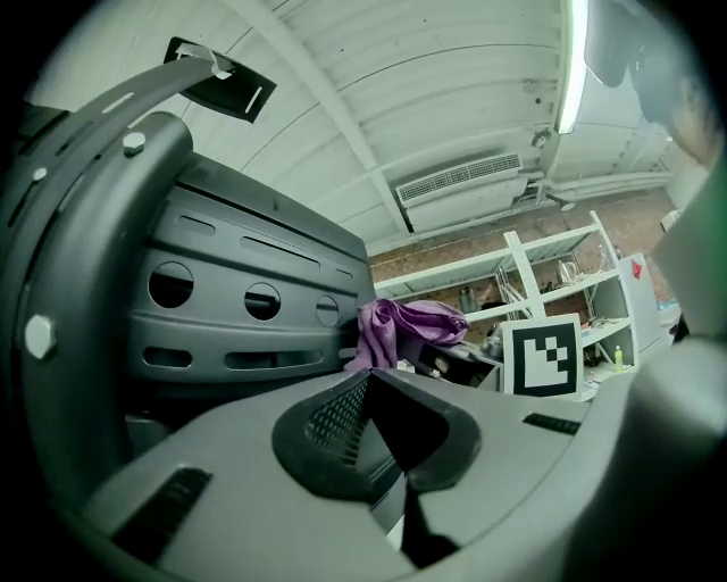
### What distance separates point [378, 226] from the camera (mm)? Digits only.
2318

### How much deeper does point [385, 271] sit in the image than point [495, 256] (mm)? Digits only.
1156

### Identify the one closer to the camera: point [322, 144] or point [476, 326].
point [322, 144]

